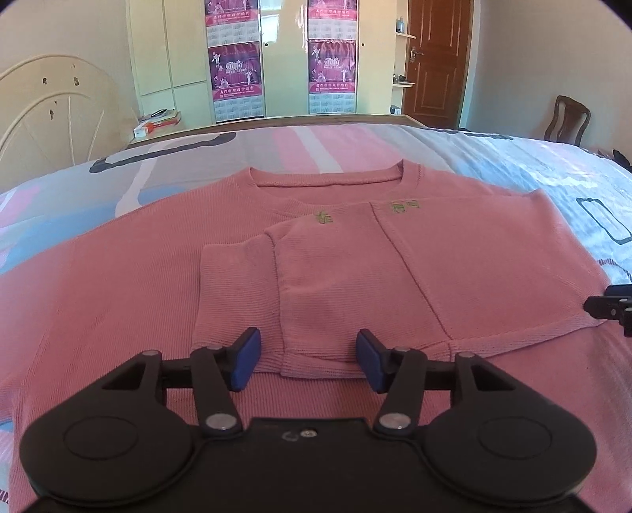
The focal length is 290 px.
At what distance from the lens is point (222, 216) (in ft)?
0.803

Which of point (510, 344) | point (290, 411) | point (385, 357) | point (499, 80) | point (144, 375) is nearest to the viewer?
point (144, 375)

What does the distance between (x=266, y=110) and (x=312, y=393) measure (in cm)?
230.0

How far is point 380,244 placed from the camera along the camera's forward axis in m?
0.215

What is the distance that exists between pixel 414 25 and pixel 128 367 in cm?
319.5

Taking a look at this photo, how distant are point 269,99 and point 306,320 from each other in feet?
7.393

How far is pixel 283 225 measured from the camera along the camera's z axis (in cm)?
23.1

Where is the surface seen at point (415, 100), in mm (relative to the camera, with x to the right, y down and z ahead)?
(1104, -1714, 2542)

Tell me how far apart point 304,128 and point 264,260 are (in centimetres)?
30.4

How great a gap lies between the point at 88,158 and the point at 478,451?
160.8cm

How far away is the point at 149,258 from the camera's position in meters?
0.205

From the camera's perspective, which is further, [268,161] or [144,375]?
[268,161]

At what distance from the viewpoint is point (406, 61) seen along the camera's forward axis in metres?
2.238

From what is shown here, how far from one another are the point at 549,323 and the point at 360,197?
0.656 ft

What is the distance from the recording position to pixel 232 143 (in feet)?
1.256

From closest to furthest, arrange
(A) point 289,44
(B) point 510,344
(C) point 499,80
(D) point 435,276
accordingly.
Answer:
(B) point 510,344 < (D) point 435,276 < (A) point 289,44 < (C) point 499,80

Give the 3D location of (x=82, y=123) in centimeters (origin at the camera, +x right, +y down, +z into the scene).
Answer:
(-108.5, -68.2, 96.1)

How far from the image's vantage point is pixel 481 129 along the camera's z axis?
2561mm

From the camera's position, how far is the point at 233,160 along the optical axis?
33.7 centimetres

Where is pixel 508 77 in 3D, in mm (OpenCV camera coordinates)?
(1944, -1842, 1901)

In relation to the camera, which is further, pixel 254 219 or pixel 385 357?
pixel 254 219

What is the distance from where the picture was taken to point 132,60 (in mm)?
1442
